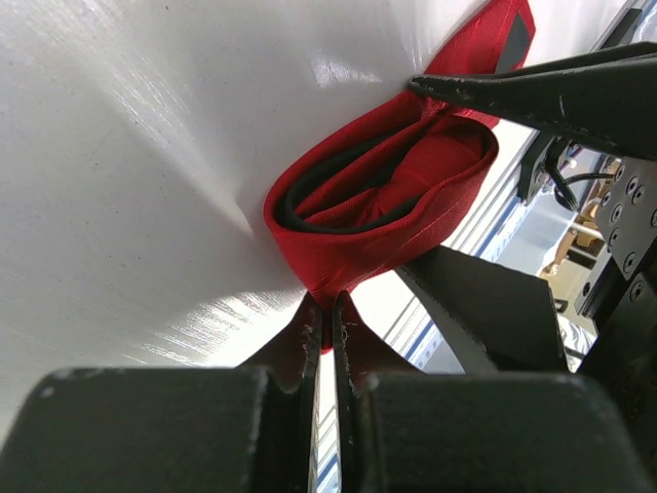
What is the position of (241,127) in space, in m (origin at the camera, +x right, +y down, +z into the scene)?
(-0.022, -0.031, 0.104)

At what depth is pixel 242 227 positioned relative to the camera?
12.0 cm

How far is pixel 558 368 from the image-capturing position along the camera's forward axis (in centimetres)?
11.7

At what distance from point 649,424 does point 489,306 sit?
0.174ft

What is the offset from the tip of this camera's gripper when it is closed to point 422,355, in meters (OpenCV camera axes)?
(0.089, 0.081, 0.214)

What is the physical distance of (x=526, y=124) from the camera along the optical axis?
11.3 cm

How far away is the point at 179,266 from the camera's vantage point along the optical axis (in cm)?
10.9

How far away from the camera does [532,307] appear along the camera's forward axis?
0.140 metres

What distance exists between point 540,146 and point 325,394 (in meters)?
0.301

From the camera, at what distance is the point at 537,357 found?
12.0 centimetres

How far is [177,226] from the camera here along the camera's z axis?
0.102m

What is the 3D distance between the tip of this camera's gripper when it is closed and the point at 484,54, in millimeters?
124

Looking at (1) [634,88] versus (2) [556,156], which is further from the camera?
(2) [556,156]

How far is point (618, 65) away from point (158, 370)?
0.114m

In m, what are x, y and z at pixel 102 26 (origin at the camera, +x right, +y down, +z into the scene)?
(-0.040, -0.039, 0.071)

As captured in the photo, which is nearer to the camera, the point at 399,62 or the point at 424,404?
the point at 424,404

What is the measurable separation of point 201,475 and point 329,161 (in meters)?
0.110

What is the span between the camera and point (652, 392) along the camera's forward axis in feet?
0.325

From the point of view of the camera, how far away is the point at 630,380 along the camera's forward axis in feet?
0.350

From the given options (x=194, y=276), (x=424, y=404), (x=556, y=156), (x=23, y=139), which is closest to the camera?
(x=424, y=404)

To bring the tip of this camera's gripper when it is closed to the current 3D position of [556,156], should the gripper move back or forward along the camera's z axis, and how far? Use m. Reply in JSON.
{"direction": "forward", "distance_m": 0.179}

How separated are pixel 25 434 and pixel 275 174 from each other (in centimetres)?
9.7

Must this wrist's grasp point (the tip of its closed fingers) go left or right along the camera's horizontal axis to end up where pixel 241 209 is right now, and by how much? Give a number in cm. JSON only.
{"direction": "left", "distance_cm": 2.3}

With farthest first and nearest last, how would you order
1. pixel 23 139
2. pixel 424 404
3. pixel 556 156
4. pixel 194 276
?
pixel 556 156, pixel 194 276, pixel 23 139, pixel 424 404

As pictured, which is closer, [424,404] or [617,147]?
[424,404]

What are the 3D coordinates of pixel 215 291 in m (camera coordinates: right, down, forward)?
(-0.035, 0.013, 0.124)
